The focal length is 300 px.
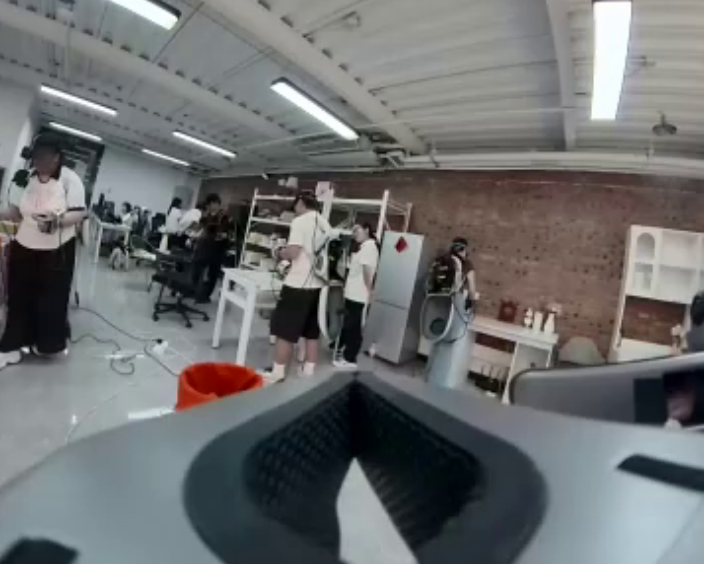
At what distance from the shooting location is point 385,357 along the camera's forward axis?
3.30 m

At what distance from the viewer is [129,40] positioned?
78.45 inches

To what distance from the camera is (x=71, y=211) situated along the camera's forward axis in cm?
140.7

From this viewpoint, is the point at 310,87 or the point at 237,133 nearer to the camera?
the point at 310,87

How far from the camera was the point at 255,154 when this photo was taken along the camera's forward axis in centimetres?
499.6

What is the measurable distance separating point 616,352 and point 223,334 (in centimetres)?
393.8

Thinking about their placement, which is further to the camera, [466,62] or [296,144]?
[296,144]

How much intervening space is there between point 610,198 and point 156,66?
17.213ft

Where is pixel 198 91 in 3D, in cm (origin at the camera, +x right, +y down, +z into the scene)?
(-193.3, -229.5, 294.8)

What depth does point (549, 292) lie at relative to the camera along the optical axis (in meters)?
2.86

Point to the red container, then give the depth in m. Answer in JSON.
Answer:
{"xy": [219, 383], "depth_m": 0.687}

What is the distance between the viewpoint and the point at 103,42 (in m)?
1.91

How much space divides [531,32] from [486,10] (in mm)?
374

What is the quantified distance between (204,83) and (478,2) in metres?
3.20

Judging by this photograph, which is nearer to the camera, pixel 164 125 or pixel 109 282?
pixel 109 282

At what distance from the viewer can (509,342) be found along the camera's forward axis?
300.3 centimetres

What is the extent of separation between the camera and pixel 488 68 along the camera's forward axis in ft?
6.29

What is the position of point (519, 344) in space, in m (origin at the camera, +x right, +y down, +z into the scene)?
(1.541, 0.614, 2.582)
